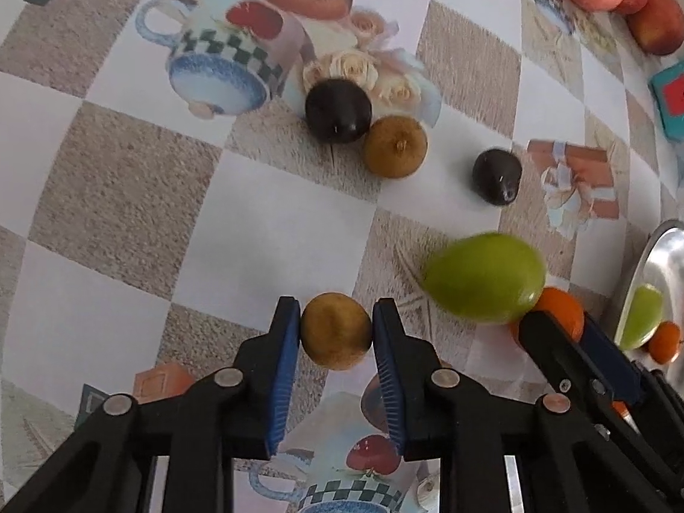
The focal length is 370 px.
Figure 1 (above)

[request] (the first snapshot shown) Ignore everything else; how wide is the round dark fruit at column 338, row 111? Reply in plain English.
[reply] Measured across, the round dark fruit at column 338, row 111 comes to 2.6 centimeters.
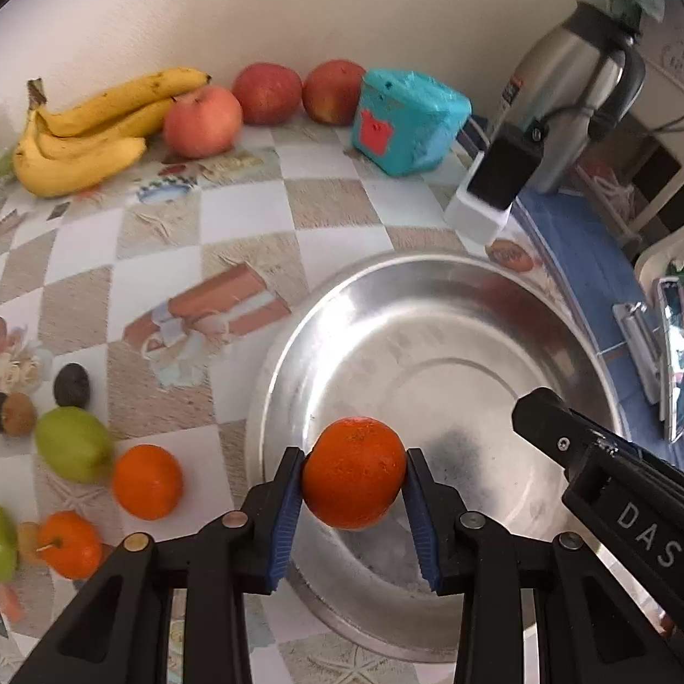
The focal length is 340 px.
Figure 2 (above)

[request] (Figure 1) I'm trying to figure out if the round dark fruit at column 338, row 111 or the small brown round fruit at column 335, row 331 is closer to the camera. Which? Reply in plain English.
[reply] The nearer to the camera, of the round dark fruit at column 338, row 111 and the small brown round fruit at column 335, row 331, is the small brown round fruit.
